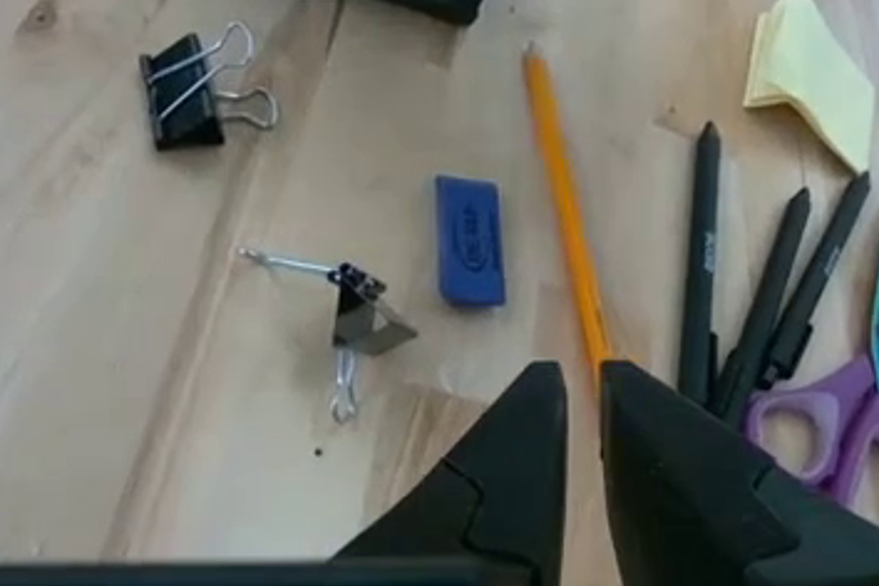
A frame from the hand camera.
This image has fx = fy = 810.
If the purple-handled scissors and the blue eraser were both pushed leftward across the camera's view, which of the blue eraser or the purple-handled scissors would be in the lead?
the blue eraser
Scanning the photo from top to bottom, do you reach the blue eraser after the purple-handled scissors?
no
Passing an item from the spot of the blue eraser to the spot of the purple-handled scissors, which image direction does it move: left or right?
right
